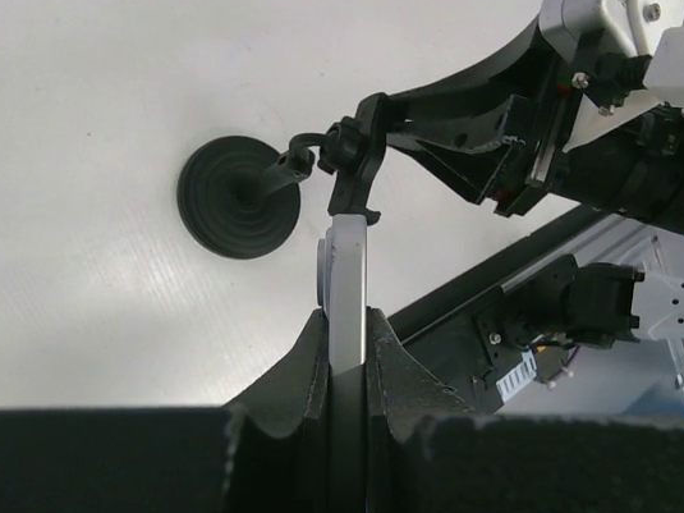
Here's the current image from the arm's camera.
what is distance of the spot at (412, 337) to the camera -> 54.9 centimetres.
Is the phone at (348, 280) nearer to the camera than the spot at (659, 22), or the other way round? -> The phone at (348, 280).
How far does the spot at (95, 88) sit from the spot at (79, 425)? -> 44.8 centimetres.
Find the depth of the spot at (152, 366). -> 42.1 centimetres.
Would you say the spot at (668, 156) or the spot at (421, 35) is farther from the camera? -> The spot at (421, 35).
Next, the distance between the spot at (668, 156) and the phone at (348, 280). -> 19.6 centimetres.
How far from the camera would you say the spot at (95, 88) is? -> 41.4 centimetres.
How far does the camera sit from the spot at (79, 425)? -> 3.4 centimetres.
